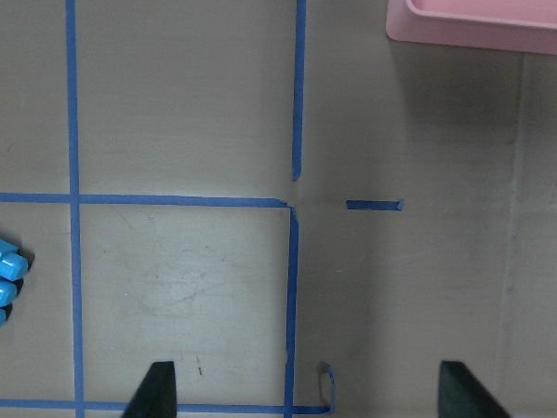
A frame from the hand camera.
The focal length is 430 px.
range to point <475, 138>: 47 cm
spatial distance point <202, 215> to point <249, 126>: 11 cm
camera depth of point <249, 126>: 46 cm
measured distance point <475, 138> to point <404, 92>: 9 cm
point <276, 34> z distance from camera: 45 cm
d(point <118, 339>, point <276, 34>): 38 cm
